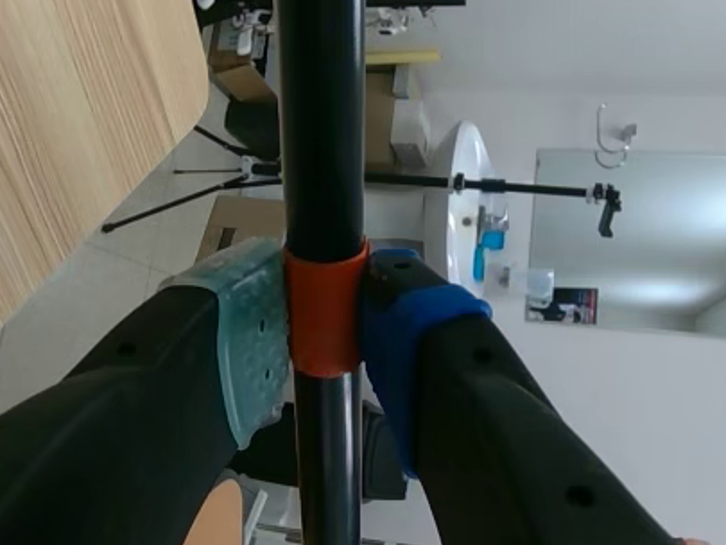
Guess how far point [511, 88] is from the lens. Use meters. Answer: About 2.42 metres.
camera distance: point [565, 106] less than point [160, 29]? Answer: Nope.
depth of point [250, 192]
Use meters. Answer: About 2.16 metres.
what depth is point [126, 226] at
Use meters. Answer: About 1.73 metres.
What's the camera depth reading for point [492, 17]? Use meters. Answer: About 2.02 metres.
